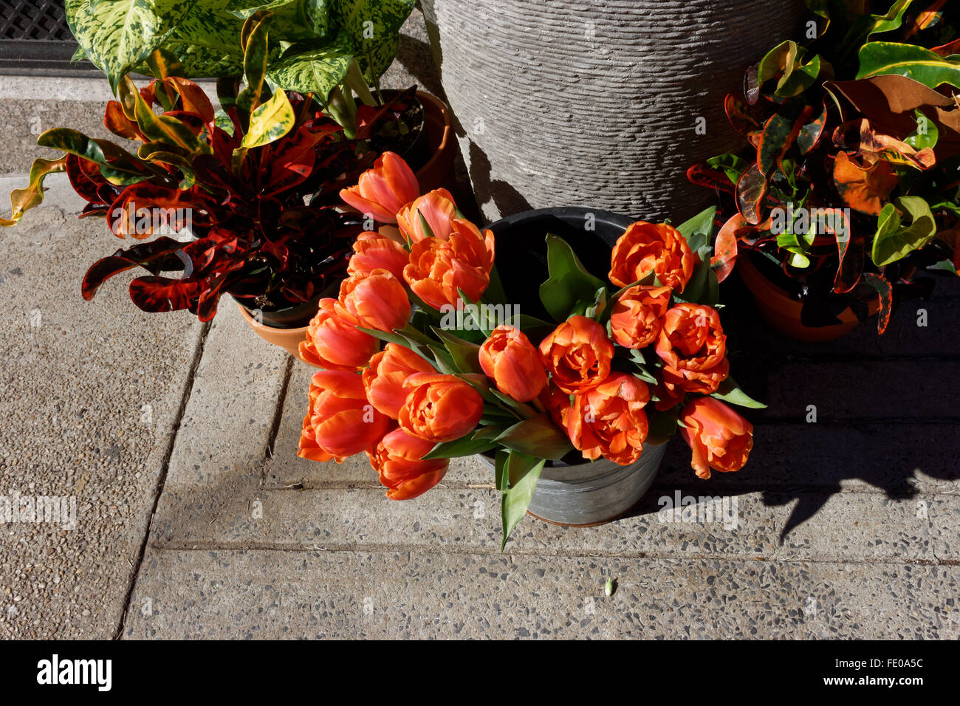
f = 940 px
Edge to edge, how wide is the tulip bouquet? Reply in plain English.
The width across the tulip bouquet works out to 13.9 inches.
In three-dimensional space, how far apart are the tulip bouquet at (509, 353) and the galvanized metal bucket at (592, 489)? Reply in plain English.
The actual distance between the tulip bouquet at (509, 353) and the galvanized metal bucket at (592, 489) is close to 10.9 inches.
